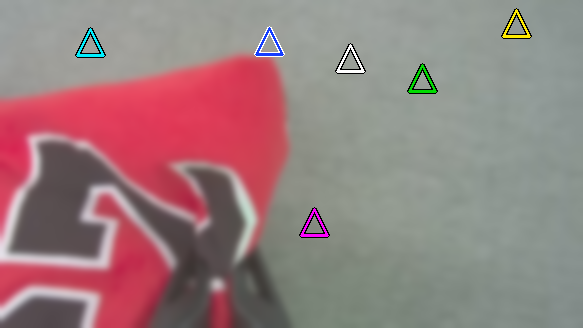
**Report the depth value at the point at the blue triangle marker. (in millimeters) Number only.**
196

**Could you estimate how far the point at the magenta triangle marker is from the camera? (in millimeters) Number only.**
165

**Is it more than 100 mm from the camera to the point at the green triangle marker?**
Yes.

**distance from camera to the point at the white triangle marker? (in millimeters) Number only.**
195

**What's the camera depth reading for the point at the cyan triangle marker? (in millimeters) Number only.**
190

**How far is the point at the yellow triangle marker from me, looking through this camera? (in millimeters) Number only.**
211

